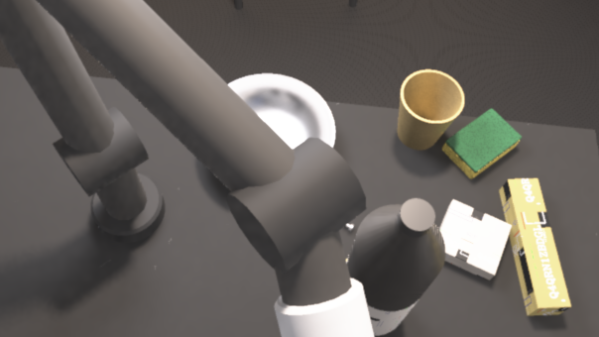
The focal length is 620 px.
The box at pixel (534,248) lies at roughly 32.0 inches from the camera.
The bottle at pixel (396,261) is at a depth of 22.1 inches.
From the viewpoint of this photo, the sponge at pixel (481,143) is 35.3 inches away.
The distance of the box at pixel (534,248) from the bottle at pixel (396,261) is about 13.2 inches.
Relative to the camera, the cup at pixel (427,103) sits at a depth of 36.0 inches.
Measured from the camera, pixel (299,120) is 36.2 inches away.
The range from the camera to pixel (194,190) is 34.3 inches.
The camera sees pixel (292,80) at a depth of 35.6 inches.
